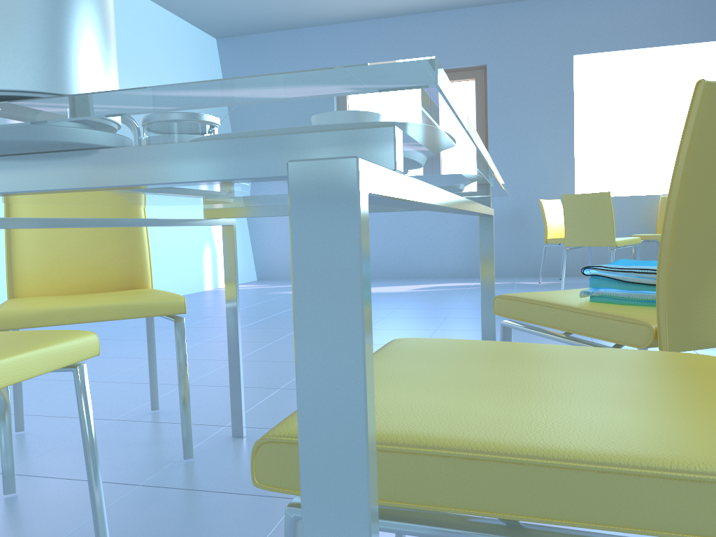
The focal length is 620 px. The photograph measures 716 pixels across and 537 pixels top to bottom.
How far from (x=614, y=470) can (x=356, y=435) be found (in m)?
0.20

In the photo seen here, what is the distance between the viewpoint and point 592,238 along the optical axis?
4.23 meters

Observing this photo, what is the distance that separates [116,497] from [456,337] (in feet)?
6.14

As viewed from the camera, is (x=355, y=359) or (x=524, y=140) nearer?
(x=355, y=359)

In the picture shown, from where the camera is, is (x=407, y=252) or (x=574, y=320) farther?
(x=407, y=252)

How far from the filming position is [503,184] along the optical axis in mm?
1014

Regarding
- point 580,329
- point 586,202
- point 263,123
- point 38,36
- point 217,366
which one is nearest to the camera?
point 263,123

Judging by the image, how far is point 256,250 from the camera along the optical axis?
6.44 metres

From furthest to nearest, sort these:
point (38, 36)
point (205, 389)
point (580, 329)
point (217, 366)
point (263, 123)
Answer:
point (217, 366) → point (205, 389) → point (580, 329) → point (38, 36) → point (263, 123)

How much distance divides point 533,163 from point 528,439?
557cm

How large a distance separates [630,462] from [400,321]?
2.99 m

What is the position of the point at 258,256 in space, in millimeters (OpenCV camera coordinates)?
(-1035, -120, 6443)

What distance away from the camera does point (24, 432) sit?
168 cm

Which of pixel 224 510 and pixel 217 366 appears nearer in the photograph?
pixel 224 510

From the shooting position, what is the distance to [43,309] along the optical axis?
1.28m

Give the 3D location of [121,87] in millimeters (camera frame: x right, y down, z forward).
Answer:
(-1786, -1369, 4678)

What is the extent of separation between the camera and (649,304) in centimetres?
102

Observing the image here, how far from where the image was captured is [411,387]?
0.56 meters

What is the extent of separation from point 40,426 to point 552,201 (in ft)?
14.7

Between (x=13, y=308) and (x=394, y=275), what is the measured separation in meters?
4.93

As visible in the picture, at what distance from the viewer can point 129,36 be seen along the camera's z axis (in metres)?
4.88

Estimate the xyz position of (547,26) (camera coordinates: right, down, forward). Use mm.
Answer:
(1693, -2169, 5551)

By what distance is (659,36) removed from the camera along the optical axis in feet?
17.5
